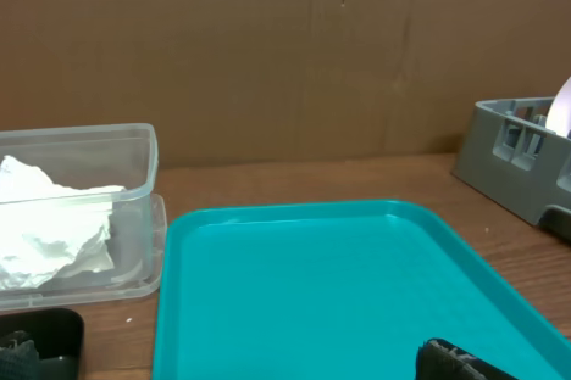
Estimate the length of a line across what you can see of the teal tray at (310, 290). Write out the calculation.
Actual size ≈ 30.4 cm
Edges: (159, 316), (541, 316)
Apparent size = 541 − 159 = 382 px
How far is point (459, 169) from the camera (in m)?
0.568
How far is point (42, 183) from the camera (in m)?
0.435
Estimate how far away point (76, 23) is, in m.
0.499
